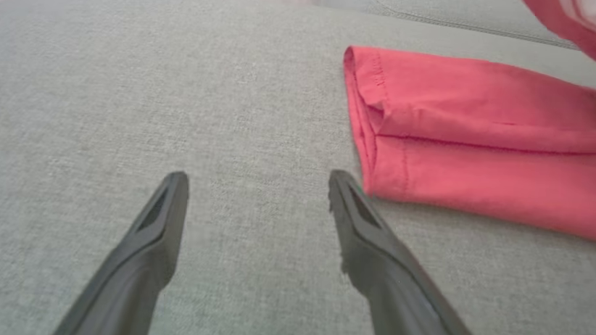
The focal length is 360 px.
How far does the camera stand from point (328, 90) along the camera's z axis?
0.240 m

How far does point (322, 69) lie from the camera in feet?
0.857

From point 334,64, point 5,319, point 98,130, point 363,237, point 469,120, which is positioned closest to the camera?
point 363,237

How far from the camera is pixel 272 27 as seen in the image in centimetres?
30.9

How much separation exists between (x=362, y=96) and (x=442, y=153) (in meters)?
0.056

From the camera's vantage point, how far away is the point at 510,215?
0.180m

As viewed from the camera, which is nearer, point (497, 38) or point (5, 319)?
point (5, 319)

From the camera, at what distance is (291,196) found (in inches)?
6.79

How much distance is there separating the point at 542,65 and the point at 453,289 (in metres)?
0.280

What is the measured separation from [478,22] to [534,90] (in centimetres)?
42.1

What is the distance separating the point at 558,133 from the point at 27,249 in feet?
0.879

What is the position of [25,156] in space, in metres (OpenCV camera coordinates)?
(-0.135, -0.005, 0.160)

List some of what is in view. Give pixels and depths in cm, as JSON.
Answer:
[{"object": "garment", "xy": [482, 152], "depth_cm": 20.3}]

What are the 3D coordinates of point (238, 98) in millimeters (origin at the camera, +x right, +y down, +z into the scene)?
(-37, -43, 218)

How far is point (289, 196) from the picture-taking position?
172 mm

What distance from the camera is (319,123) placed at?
21.3 cm

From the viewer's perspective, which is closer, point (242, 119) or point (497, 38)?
point (242, 119)

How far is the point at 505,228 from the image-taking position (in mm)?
182
